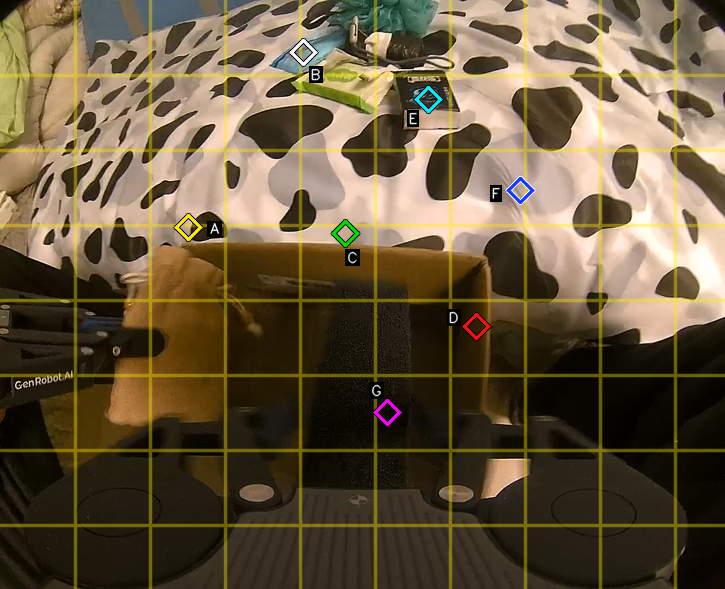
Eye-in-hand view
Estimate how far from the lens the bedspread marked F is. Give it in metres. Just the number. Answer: 0.232
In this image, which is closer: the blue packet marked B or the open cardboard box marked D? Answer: open cardboard box
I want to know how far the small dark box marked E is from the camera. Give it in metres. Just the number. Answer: 0.241
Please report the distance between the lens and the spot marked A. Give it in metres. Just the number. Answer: 0.319
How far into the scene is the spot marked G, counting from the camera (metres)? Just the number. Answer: 0.110
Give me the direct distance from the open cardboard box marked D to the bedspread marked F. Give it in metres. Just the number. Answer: 0.119
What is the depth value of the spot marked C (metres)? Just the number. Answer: 0.280
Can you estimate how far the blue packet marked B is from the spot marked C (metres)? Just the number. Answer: 0.287
